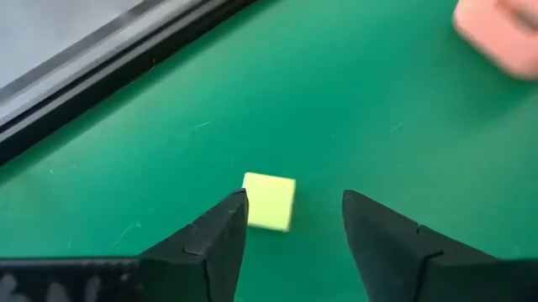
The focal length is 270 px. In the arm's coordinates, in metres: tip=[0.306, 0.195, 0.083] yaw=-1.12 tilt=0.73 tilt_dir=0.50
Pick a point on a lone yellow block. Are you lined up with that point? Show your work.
Lone yellow block: pixel (269, 201)
Going straight down, the gripper lands at: (293, 219)
Gap right in the picture: about -0.014 m
Gap up in the picture: about 0.009 m
Picture right, in the arm's axes = (cos(yaw), sin(yaw)) = (cos(-1.12), sin(-1.12)) = (0.436, -0.900)
Picture up, in the arm's axes = (-sin(yaw), cos(yaw)) = (0.900, 0.436)
Move = gap right * picture right + gap up * picture up = -0.014 * (0.436, -0.900) + 0.009 * (0.900, 0.436) = (0.002, 0.017) m
Target = tip + move = (0.306, 0.195) + (0.002, 0.017) = (0.308, 0.212) m
Length of the move = sqrt(0.002^2 + 0.017^2) = 0.017 m
Lined up (within 0.02 m)? 0.017 < 0.02, so yes
